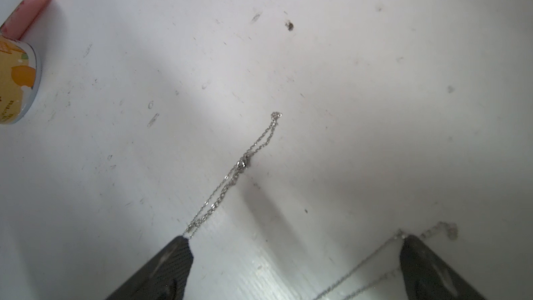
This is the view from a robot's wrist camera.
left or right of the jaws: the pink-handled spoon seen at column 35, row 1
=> Left
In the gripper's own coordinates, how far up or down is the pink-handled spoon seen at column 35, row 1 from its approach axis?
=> 0.086m up
